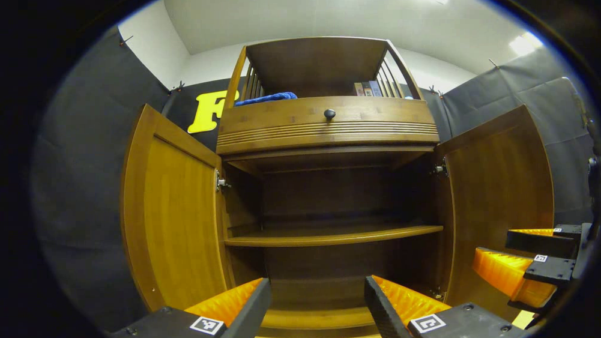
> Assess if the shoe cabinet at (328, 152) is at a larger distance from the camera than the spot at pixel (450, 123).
nope
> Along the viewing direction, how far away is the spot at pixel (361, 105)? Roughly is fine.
45 centimetres
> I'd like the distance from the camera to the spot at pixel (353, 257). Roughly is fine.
73 centimetres
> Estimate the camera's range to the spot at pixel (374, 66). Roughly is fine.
73 centimetres
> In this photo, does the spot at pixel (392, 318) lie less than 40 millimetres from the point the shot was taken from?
nope
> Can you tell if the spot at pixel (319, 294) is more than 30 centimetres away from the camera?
yep
